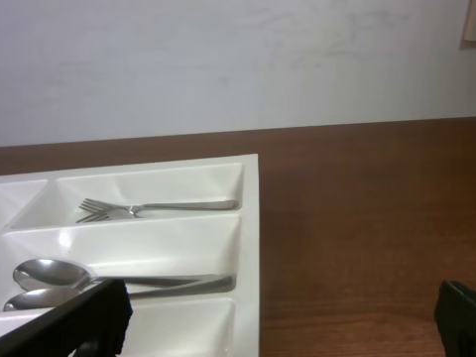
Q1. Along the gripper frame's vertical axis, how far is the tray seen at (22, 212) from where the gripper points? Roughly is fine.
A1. down 4 inches

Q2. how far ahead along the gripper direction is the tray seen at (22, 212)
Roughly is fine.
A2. ~9 inches

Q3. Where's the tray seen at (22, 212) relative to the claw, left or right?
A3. left

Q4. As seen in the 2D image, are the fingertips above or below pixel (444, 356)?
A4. above

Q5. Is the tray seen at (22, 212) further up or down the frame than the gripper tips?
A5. up

